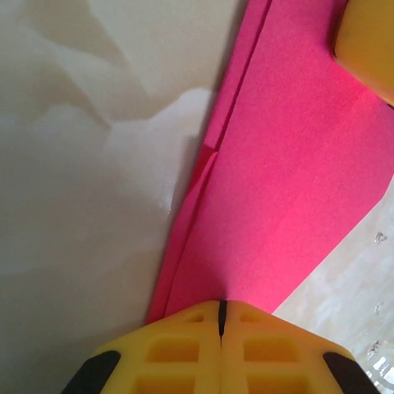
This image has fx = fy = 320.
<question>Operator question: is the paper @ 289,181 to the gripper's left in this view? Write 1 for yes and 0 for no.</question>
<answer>0</answer>
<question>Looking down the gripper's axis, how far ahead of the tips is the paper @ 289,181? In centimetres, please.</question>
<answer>roughly 1.6 cm</answer>
